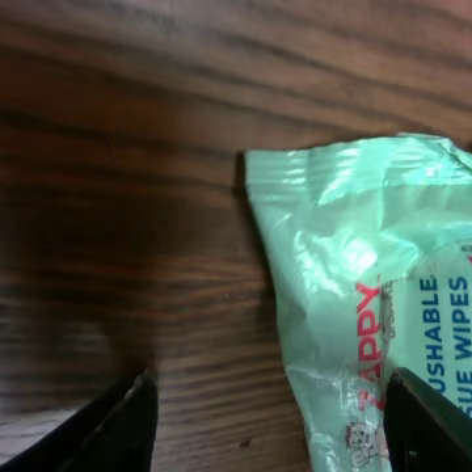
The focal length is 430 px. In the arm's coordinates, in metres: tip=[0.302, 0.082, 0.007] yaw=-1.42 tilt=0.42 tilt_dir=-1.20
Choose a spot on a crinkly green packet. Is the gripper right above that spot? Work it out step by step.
Crinkly green packet: at (449, 257)
Going straight down, the gripper lands at: (241, 348)
Error right in the image ≈ 0.045 m
Error up in the image ≈ 0.025 m
Image right, in the arm's axes = (cos(yaw), sin(yaw)) = (cos(-1.42), sin(-1.42)) = (0.150, -0.989)
Image up, in the arm's axes = (-sin(yaw), cos(yaw)) = (0.989, 0.150)
Move = error right * image right + error up * image up = 0.045 * (0.150, -0.989) + 0.025 * (0.989, 0.150) = (0.031, -0.041) m
Goal = tip + move = (0.302, 0.082) + (0.031, -0.041) = (0.333, 0.041) m
Distance to move = sqrt(0.031^2 + (-0.041)^2) = 0.051 m
Lined up (within 0.02 m)? 0.051 >= 0.02, so no
